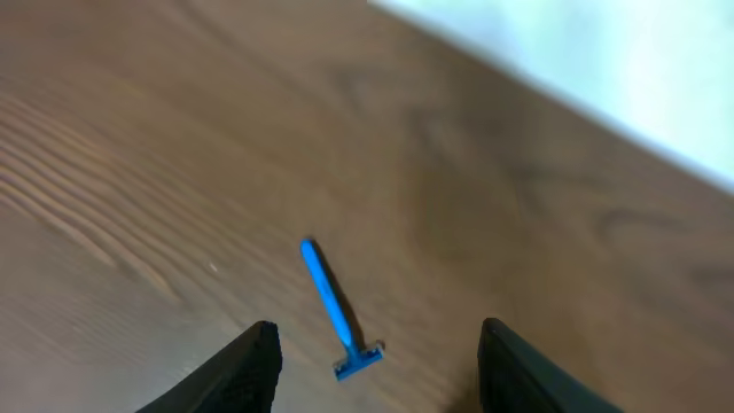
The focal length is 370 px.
**Give me the depth of the spot at pixel [362, 99]. (in mm)**
Approximately 354 mm.

**The spot at pixel [514, 217] — depth? (in mm)**
Approximately 342 mm.

**The spot at pixel [465, 184] and the spot at pixel [108, 220]: distance? (in mm)**
Approximately 310 mm.

**what depth is the spot at pixel [539, 271] at
(in mm)**
Approximately 333 mm.

